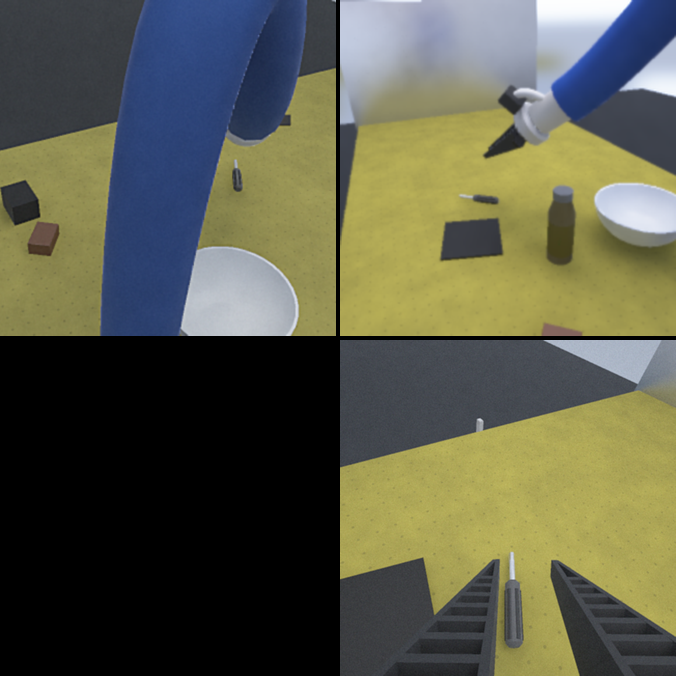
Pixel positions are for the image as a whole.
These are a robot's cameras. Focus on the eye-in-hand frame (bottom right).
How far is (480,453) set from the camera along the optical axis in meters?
0.37

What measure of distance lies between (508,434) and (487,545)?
0.25 metres

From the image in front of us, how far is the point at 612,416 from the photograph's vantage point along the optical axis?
546 mm

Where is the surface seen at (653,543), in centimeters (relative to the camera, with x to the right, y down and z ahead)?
(19.3, 4.7, 29.9)

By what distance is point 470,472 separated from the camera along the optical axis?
1.111 feet

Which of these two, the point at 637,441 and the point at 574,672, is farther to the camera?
the point at 637,441

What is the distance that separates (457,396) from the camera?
2514 mm

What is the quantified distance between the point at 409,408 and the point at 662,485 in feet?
7.80

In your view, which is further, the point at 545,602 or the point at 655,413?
the point at 655,413

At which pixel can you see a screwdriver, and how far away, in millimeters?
(513, 609), 203 millimeters

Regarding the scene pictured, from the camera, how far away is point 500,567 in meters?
0.24

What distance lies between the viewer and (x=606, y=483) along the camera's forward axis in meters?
0.37

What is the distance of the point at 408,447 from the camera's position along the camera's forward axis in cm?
180.8

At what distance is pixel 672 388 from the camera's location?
638 millimetres

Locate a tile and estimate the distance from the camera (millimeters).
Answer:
(381,614), 195 millimeters

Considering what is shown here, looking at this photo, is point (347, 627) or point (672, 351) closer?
point (347, 627)

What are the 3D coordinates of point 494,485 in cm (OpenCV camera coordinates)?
(-2.0, -3.2, 32.7)

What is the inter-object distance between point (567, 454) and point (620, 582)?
240 mm

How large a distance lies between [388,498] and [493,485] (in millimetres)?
138
